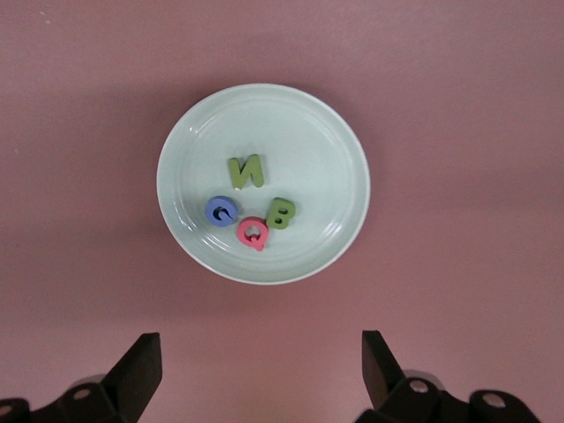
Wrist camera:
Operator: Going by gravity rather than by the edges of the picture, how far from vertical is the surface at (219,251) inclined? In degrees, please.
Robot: ~62°.
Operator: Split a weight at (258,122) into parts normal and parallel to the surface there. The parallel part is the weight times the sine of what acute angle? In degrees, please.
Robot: ~5°.
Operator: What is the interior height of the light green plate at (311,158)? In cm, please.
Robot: ~2.2 cm.
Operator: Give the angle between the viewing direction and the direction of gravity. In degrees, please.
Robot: ~23°.
